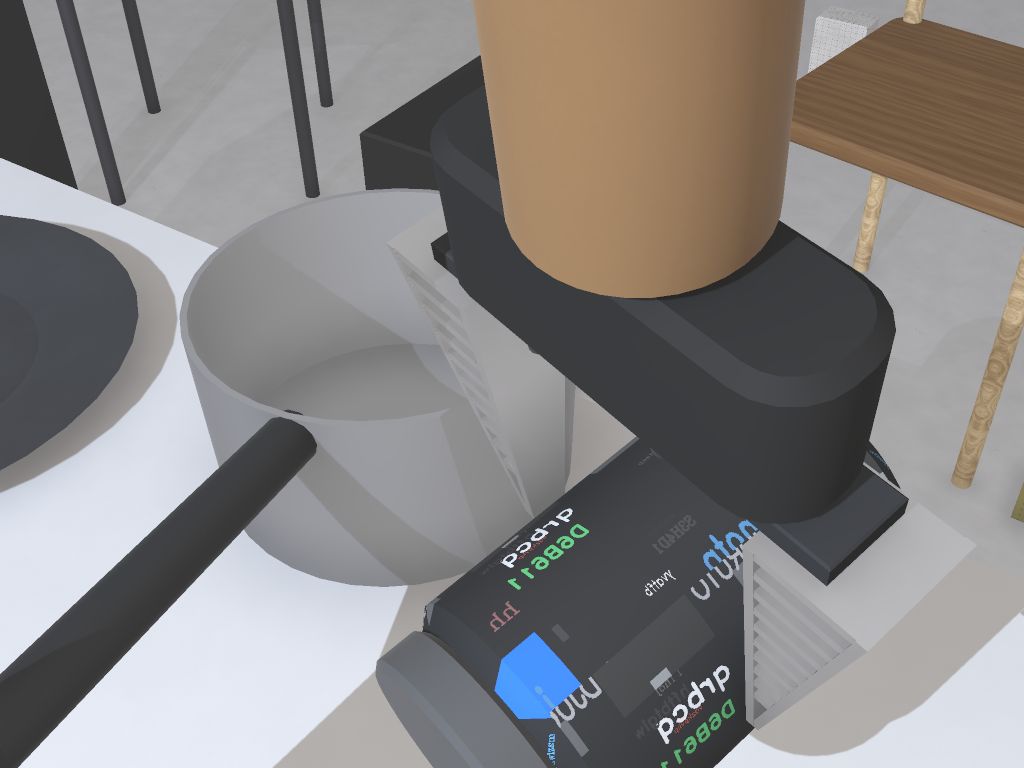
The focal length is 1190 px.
measured depth of the pot located at (356, 485): 464 mm
depth of pixel (566, 550): 286 mm
farther one between pixel (772, 675) and pixel (876, 762): pixel (876, 762)
